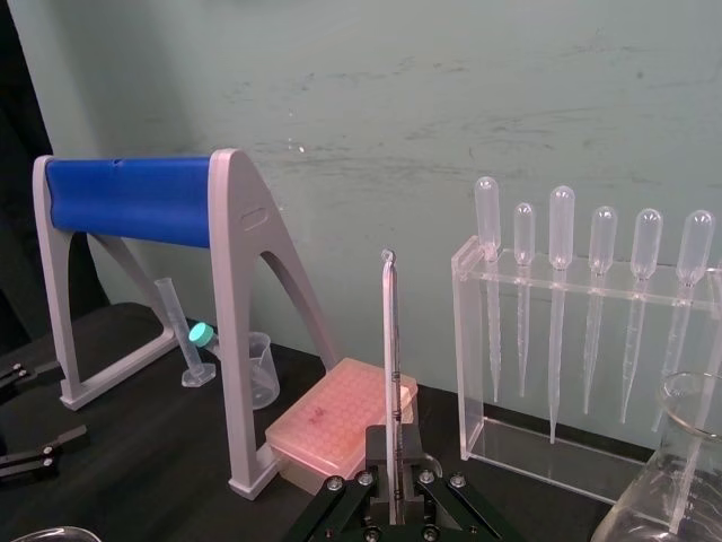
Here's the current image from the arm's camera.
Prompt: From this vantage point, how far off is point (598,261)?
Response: 27.4 centimeters.

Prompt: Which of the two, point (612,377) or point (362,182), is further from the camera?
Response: Point (362,182).

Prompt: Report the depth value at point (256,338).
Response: 48.6 centimeters.

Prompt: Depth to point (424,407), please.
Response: 44.4 centimeters.

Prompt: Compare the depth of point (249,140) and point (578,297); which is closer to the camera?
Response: Point (578,297).

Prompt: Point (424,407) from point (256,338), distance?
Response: 19.4 centimeters.

